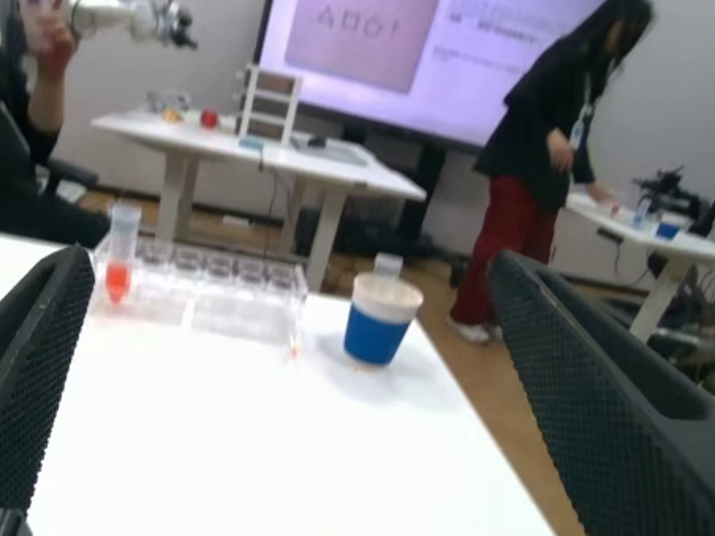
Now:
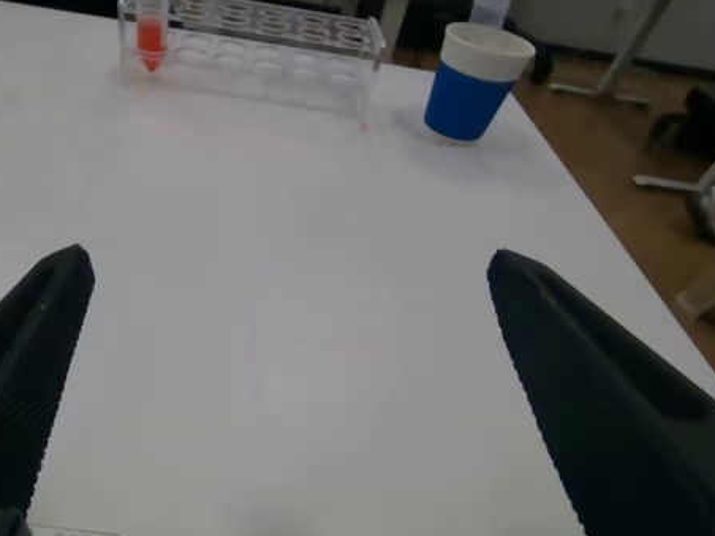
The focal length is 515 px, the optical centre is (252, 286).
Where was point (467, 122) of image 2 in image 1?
[377, 352]
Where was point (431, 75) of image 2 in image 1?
[347, 308]
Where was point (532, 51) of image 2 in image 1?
[420, 299]
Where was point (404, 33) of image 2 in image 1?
[338, 242]
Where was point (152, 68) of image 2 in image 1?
[116, 300]
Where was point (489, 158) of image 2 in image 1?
[398, 381]
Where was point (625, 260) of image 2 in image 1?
[511, 476]
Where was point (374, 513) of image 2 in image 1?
out of view
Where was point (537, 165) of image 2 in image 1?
[437, 387]
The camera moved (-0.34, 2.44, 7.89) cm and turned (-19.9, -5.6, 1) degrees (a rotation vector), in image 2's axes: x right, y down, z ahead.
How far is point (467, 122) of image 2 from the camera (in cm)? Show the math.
In image 1: (377, 352)
Lens distortion: small
Corrected for the turn = (377, 352) rotated by (19.9, 5.6, -1) degrees = (435, 167)
Disparity in y = 167 - 122 = 45 px
Pixels from centre = 167 - 286 = -119 px
Depth = (focal length · move down - pixels from centre · move ahead) / disparity = (515 · 2.44 - (-119) · 7.89) / 45 = (1256.6 - (-938.91)) / 45 = 2195.51 / 45 = 48.8 cm
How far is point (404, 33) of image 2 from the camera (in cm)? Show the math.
In image 1: (338, 242)
Lens distortion: small
Corrected for the turn = (338, 242) rotated by (19.9, 5.6, -1) degrees = (400, 42)
Disparity in y = 42 - 33 = 9 px, too small to triangulate
Estimated depth ≈ 289.1 cm
